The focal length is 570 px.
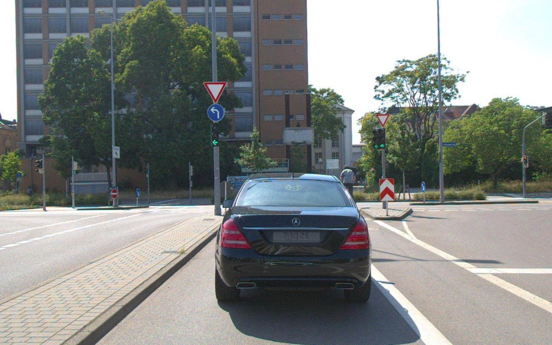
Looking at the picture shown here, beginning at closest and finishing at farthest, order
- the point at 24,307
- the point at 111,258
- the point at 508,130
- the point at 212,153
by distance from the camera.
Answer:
the point at 24,307 → the point at 111,258 → the point at 508,130 → the point at 212,153

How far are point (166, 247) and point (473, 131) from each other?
4352 cm

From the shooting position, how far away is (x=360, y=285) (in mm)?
5828

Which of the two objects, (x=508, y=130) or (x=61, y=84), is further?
(x=61, y=84)

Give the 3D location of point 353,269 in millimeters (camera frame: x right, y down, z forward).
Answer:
(805, 970, 5940)

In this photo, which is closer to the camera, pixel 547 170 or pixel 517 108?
pixel 517 108

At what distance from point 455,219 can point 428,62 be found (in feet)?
183

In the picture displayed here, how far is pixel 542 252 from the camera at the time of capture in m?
11.4

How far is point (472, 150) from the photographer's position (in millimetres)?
49892

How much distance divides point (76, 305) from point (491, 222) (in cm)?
1520

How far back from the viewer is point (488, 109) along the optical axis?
167 feet

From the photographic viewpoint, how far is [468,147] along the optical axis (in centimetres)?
5079

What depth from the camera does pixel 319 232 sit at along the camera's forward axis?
601 centimetres

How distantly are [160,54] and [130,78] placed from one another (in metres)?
4.26

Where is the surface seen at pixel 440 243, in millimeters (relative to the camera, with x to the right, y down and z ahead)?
(3734, 1539, 12868)

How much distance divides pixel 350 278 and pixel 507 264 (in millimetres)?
5264

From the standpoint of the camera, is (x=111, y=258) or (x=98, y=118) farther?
(x=98, y=118)

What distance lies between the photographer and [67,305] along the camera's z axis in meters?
6.20

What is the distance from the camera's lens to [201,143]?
59.2 metres

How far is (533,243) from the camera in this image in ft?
42.0

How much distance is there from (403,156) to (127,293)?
132 ft

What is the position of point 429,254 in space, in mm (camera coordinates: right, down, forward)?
(2999, 1539, 11078)

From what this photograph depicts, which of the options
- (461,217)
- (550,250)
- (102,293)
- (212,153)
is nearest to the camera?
(102,293)
